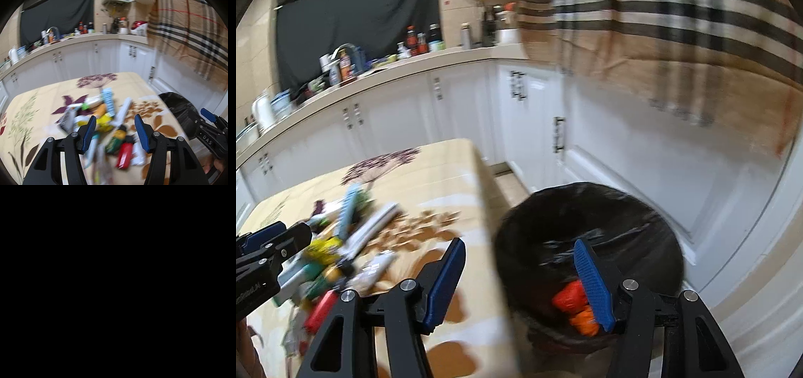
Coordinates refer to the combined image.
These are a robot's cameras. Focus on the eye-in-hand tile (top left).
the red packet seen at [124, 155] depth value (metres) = 0.124
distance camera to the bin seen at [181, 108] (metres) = 0.376
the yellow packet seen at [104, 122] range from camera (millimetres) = 177
